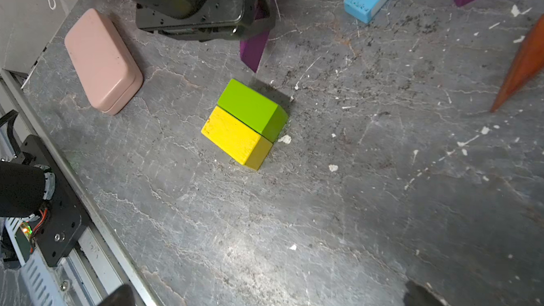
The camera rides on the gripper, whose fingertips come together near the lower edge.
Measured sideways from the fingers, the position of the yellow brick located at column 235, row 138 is 37 mm left.
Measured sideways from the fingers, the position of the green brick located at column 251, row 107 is 23 mm left.
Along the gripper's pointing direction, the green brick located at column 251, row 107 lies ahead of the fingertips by 171 mm.
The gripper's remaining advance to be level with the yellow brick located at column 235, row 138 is 158 mm.
